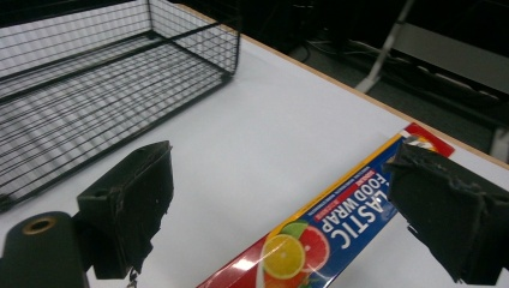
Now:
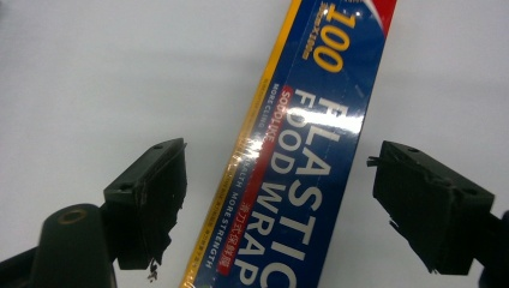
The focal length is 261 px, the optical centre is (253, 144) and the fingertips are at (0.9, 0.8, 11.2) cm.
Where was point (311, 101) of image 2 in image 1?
[382, 181]
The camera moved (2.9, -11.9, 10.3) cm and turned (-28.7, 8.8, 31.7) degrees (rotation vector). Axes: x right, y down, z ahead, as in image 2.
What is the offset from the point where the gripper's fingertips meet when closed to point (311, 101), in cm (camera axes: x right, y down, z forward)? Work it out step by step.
In image 1: (382, 181)
Lens distortion: small
Without the rotation = (382, 181) rotated by (28.7, -8.8, -31.7) degrees = (312, -15)
Disparity in y = -15 - 101 = -116 px
Pixels from centre = -15 - 144 = -159 px
Depth = (focal length * move down - pixels from centre * move ahead) / disparity = (261 * (-11.9) - (-159) * 10.3) / (-116) = (-3105.9 - (-1637.7)) / (-116) = -1468.2 / (-116) = 12.7 cm
Right of the camera = (x - centre x) * depth / focal length = (311 - 253) * 12.7 / 261 = 2.8 cm
Down from the camera = (y - centre y) * depth / focal length = (101 - 144) * 12.7 / 261 = -2.1 cm
From the fingertips = (right, down, depth) - fingertips = (2.8, -2.1, 12.7) - (0.9, 0.8, 11.2) = (1.9, -2.9, 1.5) cm
Between the fingers? no
